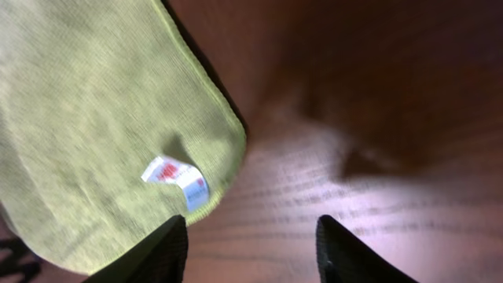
[request] Sorting the image centre and the cloth at (112, 101) by x descending, which comes first, the centre or the object?
[reply] The centre
[request] Where should a robot be, left or right of the cloth at (112, 101), to push it away from the side edge of the picture it's nearest?
[reply] Left
